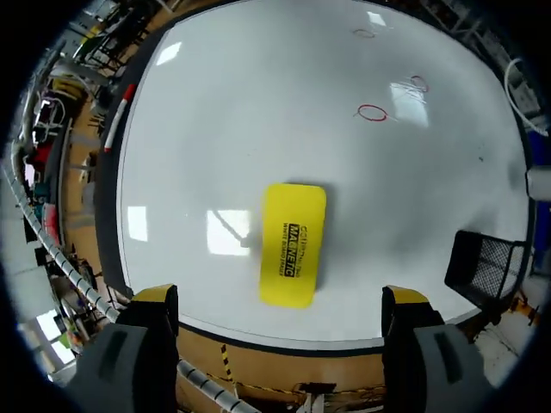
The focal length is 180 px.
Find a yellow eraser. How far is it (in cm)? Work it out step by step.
Pixel: (294, 214)
Edge pixels: (263, 242), (319, 248)
Size in the image = √((319 - 263)² + (248 - 242)²) = 56 px
True size ≈ 4.7 cm
Distance from the camera = focal length × true size / size in the image = 180 × 4.7 / 56 = 15.1 cm
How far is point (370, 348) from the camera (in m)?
0.166
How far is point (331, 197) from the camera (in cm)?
16.5
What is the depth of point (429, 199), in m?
0.149
